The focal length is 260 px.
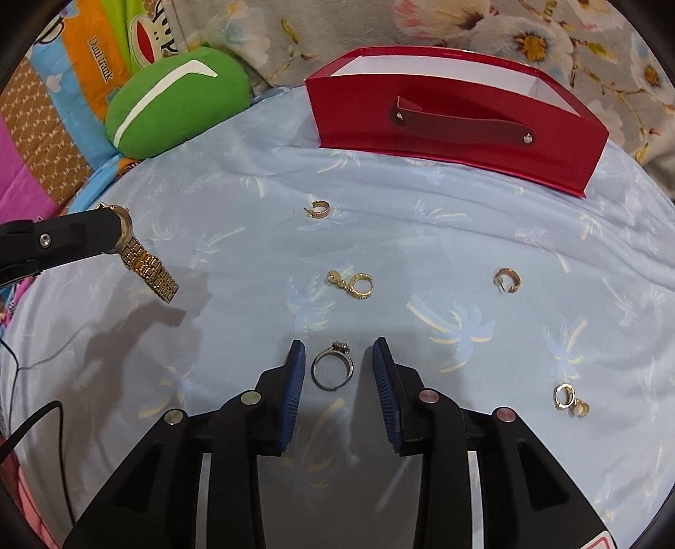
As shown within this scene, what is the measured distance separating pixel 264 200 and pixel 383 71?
13.89 inches

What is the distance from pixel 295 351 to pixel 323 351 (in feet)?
0.071

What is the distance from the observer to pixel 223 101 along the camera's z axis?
1.354ft

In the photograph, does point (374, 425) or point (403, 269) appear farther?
point (403, 269)

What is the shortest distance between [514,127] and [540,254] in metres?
0.124

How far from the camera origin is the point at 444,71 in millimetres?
305

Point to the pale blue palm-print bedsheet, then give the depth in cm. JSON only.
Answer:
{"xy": [464, 254], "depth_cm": 15.8}

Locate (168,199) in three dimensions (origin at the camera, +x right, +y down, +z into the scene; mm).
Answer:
(-209, -104, 259)

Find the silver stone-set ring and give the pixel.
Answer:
(333, 370)

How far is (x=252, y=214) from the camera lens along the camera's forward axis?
20.7 cm

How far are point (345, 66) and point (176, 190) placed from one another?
0.292 meters

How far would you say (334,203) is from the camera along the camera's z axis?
203mm

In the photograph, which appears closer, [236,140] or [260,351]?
[260,351]

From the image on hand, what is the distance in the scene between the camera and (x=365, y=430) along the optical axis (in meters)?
0.104

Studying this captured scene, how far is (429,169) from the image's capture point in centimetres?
22.0

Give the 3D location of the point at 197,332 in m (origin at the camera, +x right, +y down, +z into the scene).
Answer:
(-0.087, 0.030, 0.143)

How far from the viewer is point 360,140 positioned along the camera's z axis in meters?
0.254

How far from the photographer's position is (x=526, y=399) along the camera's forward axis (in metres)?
0.098

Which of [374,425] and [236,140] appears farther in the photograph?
[236,140]

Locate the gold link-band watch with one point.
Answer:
[143,258]
